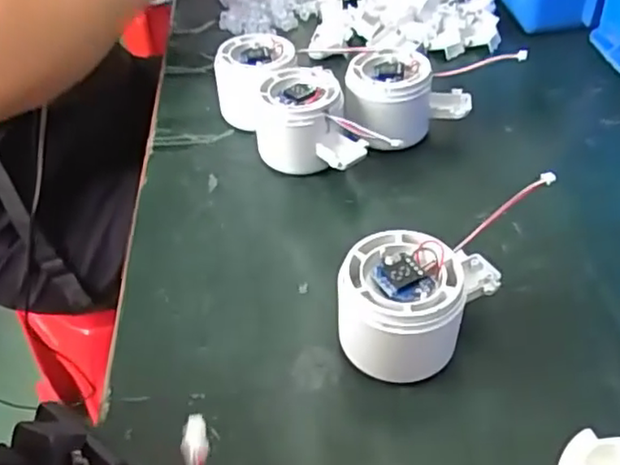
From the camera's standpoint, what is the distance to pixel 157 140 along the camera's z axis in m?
0.469

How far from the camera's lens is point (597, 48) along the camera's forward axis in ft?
1.704

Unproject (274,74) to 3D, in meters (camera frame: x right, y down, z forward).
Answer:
(-0.024, -0.106, 0.437)

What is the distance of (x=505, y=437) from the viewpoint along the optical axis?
0.291m

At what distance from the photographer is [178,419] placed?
1.013ft

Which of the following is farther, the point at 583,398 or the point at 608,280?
the point at 608,280

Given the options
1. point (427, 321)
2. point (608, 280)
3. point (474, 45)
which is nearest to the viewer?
point (427, 321)

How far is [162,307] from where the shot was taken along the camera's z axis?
0.361 m

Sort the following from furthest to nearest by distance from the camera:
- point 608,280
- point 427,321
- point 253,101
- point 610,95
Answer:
point 610,95 > point 253,101 > point 608,280 > point 427,321

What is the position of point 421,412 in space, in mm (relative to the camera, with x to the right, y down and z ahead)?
(52, 84, 303)

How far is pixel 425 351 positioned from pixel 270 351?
0.256 ft

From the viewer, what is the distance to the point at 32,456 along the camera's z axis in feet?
0.770

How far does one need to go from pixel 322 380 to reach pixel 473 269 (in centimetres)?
9.7

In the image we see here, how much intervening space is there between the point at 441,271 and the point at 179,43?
1.232 feet

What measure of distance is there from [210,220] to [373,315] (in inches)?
6.58

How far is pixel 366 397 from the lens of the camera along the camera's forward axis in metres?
0.310

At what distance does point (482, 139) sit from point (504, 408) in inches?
9.08

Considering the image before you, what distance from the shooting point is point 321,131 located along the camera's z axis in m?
0.417

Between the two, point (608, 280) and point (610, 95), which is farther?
point (610, 95)

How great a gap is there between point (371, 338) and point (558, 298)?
4.64 inches

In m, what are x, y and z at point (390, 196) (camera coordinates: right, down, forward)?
(0.052, -0.023, 0.418)

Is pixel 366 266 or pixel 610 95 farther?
pixel 610 95

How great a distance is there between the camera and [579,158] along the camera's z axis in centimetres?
44.7
